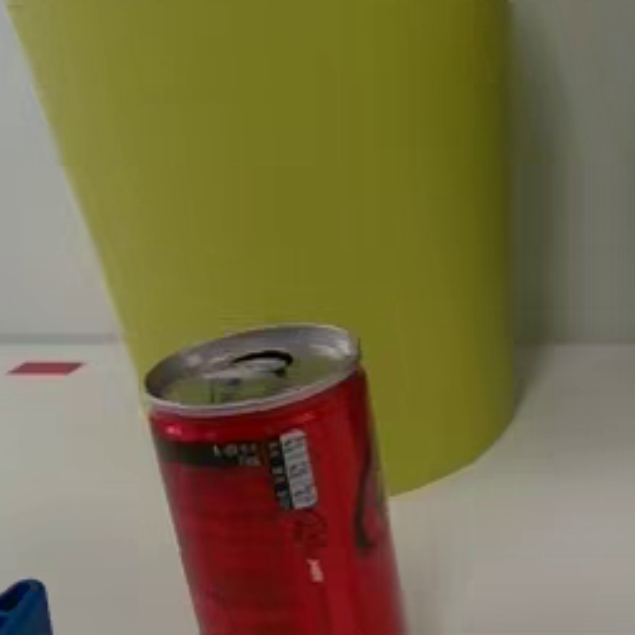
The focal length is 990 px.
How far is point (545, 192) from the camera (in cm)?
49.6
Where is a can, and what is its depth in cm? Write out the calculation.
Pixel: (270, 474)
Endpoints: (188, 573), (388, 533)
Size in pixels = sqrt((388 - 188)^2 + (573 - 533)^2) = 204 px
True size: about 4.8 cm
Distance = focal length * true size / size in pixels = 990 * 4.8 / 204 = 23.3 cm
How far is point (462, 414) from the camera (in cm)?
39.1
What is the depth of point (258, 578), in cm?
22.2
